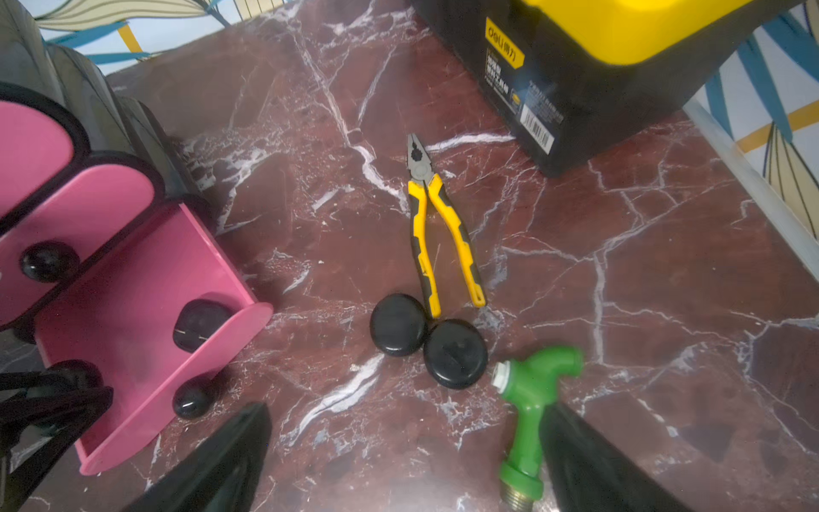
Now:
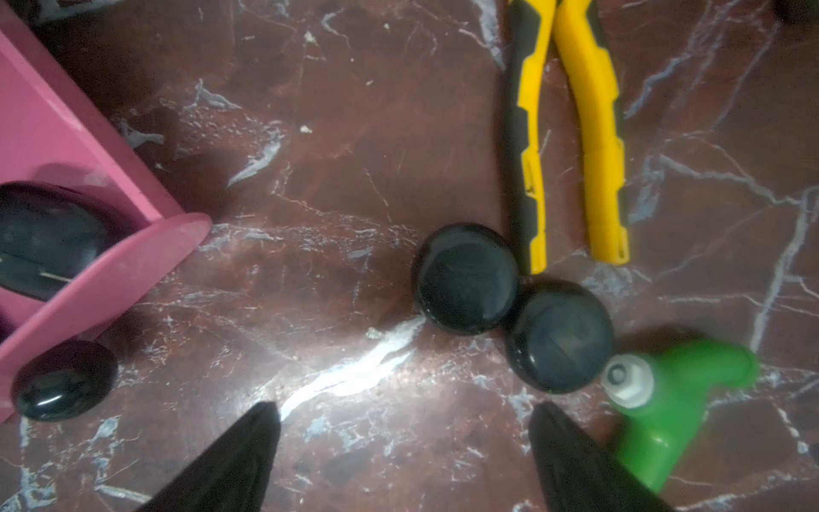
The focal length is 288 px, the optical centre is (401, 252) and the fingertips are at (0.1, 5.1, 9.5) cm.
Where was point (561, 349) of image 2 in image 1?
[451, 357]
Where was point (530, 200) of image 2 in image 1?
[425, 277]
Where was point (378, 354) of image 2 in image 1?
[357, 381]
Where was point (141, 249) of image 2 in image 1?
[240, 321]
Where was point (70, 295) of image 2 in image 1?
[205, 347]
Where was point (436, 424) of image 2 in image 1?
[395, 429]
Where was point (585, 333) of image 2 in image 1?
[464, 345]
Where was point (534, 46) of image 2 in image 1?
[417, 211]
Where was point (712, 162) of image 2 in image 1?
[532, 245]
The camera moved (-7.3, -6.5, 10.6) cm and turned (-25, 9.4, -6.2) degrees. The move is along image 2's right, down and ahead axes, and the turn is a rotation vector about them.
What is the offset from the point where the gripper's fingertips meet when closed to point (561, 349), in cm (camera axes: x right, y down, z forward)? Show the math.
Match in image 1: (451, 357)
Lens distortion: small
With the camera's turn undone = (451, 357) rotated by (25, -9.4, 6.2) degrees = (397, 228)
Disparity in x = 397 − 561 = -164 px
Pixels from centre = 397 − 401 = -4 px
Depth = (focal length × move right − pixels from centre × move ahead) ÷ disparity = (288 × (-7.3) − (-4) × 10.6) ÷ (-164) = (-2102.4 − (-42.4)) ÷ (-164) = -2060 ÷ (-164) = 12.6 cm
Right of the camera ≈ 7.0 cm
Down from the camera ≈ 4.0 cm
Offset = (right, down, depth) − fingertips = (7.0, 4.0, 12.6) − (0.1, 5.1, 9.5) = (6.9, -1.1, 3.1) cm
If I closed now, would that point be between the fingertips? no
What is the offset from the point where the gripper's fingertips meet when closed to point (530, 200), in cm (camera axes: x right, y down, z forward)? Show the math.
Match in image 1: (425, 277)
Lens distortion: small
With the camera's turn undone = (425, 277) rotated by (25, -9.4, 6.2) degrees = (381, 147)
Disparity in x = 381 − 530 = -149 px
Pixels from centre = 381 − 401 = -20 px
Depth = (focal length × move right − pixels from centre × move ahead) ÷ disparity = (288 × (-7.3) − (-20) × 10.6) ÷ (-149) = (-2102.4 − (-212)) ÷ (-149) = -1890.4 ÷ (-149) = 12.7 cm
Right of the camera ≈ 5.7 cm
Down from the camera ≈ -2.1 cm
Offset = (right, down, depth) − fingertips = (5.7, -2.1, 12.7) − (0.1, 5.1, 9.5) = (5.6, -7.2, 3.2) cm
If I closed now, would that point be between the fingertips? no
